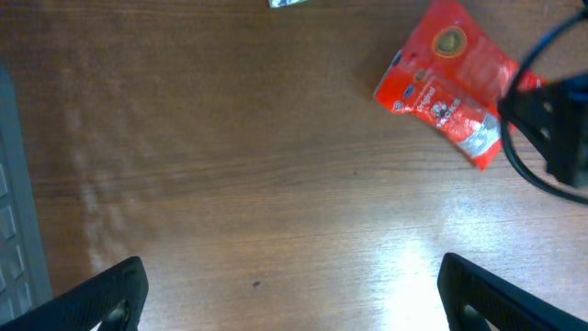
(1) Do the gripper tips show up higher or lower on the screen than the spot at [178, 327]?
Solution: higher
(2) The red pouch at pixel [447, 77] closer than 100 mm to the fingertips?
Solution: no
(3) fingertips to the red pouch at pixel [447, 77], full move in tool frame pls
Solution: right by 145 mm, then up by 24 mm, then forward by 218 mm
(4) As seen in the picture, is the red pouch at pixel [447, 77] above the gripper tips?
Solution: yes
